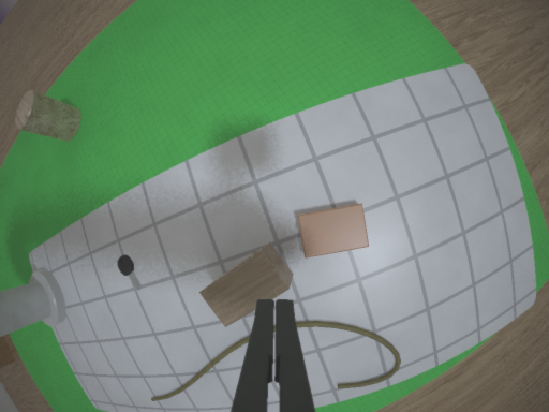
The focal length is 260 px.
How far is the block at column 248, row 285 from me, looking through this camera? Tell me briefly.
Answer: I'd estimate 18.7 centimetres.
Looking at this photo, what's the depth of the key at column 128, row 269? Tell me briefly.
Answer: 24.9 centimetres from the camera.
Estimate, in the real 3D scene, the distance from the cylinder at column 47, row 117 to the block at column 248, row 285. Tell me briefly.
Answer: That's roughly 30.8 centimetres.
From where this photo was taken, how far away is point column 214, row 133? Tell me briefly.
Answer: Estimated at 24.0 centimetres.
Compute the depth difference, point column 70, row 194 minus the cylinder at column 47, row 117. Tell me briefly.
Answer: My estimate is 5.9 centimetres.
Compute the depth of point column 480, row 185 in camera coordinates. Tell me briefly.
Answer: Roughly 19.9 centimetres from the viewpoint.
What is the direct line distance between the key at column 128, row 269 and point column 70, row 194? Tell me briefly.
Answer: The distance is about 14.5 centimetres.
